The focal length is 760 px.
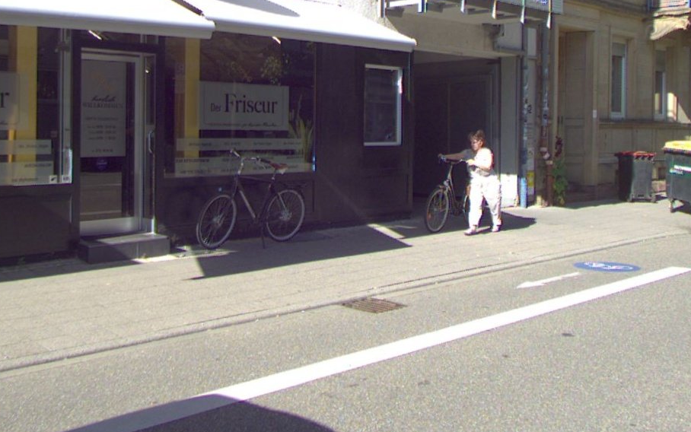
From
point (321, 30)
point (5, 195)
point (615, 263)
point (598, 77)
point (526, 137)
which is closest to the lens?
point (5, 195)

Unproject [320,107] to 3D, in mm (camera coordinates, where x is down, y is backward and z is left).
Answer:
(-1482, -10692, 366)

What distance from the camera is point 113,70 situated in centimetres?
866

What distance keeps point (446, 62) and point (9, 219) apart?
34.4 ft

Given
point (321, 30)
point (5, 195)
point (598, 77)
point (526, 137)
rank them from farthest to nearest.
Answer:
point (598, 77) > point (526, 137) > point (321, 30) > point (5, 195)

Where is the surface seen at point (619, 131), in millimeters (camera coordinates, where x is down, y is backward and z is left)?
(-1837, -17537, -6001)

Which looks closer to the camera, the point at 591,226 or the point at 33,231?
the point at 33,231

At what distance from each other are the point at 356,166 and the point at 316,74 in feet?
5.20

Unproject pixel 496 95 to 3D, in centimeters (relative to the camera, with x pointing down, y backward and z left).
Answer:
(-224, -1482, -286)

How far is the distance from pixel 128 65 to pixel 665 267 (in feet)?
22.1

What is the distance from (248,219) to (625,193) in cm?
1053

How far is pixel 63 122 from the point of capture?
26.9 ft

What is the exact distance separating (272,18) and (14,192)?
3.22m

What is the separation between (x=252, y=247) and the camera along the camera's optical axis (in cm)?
922

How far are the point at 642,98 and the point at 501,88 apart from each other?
202 inches

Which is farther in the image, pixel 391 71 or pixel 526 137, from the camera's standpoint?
pixel 526 137

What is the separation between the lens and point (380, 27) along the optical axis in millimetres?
9548

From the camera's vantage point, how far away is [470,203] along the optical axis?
11.9 meters

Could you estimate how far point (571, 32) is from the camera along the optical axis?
16832 millimetres

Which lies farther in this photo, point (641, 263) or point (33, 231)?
point (641, 263)

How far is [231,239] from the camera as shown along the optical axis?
9598mm

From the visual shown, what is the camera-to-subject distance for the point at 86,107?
843 cm

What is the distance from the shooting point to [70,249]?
8.04 metres
